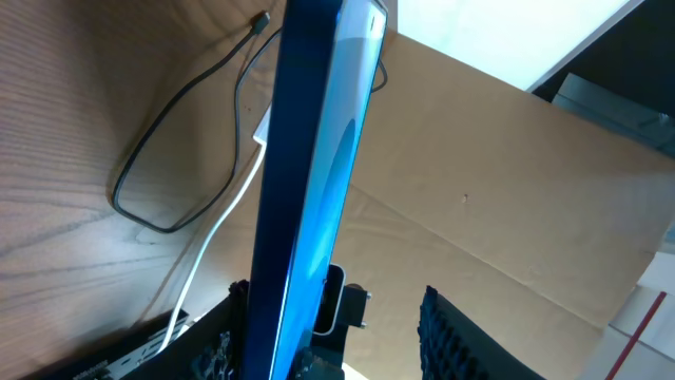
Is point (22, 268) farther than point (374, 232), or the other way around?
point (374, 232)

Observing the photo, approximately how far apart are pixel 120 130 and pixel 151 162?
5.9cm

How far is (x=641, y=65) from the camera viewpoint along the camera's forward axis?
2.258ft

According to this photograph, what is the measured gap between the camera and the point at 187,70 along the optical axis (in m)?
0.315

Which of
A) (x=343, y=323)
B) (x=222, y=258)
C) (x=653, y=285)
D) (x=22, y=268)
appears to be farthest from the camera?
(x=653, y=285)

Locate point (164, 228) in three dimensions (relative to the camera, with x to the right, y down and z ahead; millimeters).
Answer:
(-218, 47, 421)

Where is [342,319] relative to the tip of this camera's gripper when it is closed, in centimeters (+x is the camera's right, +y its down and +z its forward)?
(0.2, 5.0, 12.7)

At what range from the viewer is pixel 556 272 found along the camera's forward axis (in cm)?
79.4

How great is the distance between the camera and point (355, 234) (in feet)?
2.971

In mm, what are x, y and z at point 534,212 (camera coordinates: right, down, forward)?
(460, 53, 811)

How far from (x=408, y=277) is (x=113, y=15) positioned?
31.30 inches

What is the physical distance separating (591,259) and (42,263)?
968mm

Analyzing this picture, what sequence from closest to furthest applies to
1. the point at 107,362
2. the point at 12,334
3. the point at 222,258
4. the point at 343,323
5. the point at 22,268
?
1. the point at 343,323
2. the point at 22,268
3. the point at 12,334
4. the point at 107,362
5. the point at 222,258

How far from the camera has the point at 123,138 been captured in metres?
0.292

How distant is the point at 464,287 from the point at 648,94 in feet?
1.981

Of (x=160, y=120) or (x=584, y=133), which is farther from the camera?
(x=584, y=133)

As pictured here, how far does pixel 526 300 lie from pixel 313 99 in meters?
0.911

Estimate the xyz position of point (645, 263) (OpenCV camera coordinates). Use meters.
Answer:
(0.681, 0.162, 0.756)

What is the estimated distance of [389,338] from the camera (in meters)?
0.871

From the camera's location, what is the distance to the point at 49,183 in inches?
9.86

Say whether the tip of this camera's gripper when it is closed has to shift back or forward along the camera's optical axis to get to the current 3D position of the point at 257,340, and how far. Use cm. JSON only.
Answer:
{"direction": "back", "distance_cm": 1.8}

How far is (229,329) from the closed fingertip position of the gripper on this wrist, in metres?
0.030

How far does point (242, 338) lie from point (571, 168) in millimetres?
912

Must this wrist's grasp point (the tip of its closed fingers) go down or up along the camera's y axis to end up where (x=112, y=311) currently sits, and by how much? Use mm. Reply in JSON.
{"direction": "down", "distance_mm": 116}

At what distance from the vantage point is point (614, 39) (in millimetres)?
650

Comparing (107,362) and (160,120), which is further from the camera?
(107,362)

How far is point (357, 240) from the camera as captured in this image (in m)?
0.904
